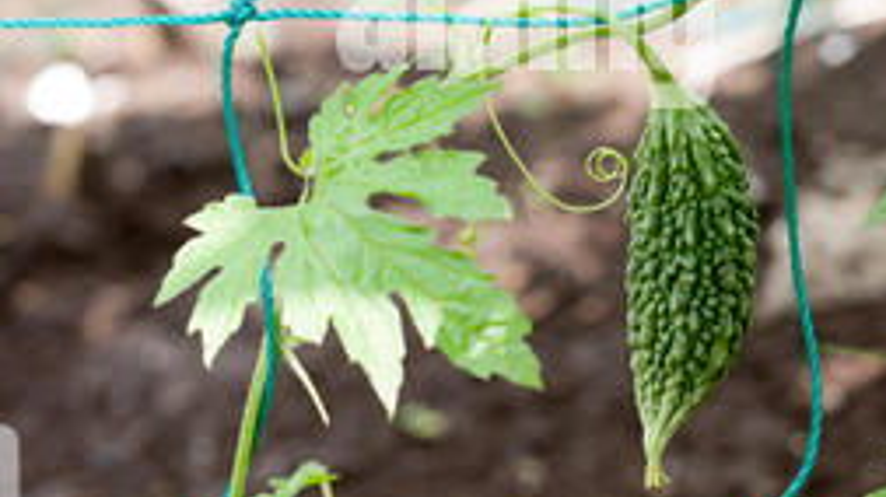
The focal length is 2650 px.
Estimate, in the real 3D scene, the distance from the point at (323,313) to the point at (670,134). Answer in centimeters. 7.6 cm
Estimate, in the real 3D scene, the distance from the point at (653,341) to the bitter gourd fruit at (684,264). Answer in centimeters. 1.7 cm
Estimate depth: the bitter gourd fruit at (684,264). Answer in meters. 0.512 m
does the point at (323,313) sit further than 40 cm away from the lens yes
